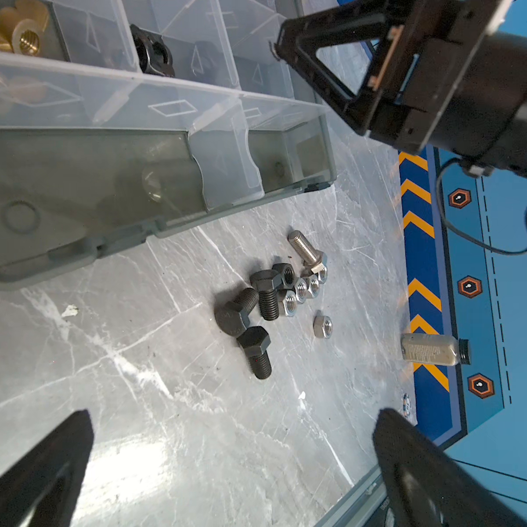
Prompt: In a horizontally mirrored copy of this shot, the brass wing nut at (21, 23) sits on which side of the silver nut at (323, 326), left or right?
Options: right | left
Response: right

Prompt: If you covered the right half of this photo with your hand, would most of the brass wing nut at (21, 23) still be visible?
Options: yes | no
Response: yes

Prompt: Moving straight from the camera at a steady speed, which of the silver nut at (323, 326) or the brass wing nut at (21, 23) would be reached sooner?
Options: the brass wing nut | the silver nut
Response: the brass wing nut

Prompt: Which answer, left or right, is the true side of the gripper where the silver nut at (323, 326) sits in the camera view?
Options: right | left
Response: right

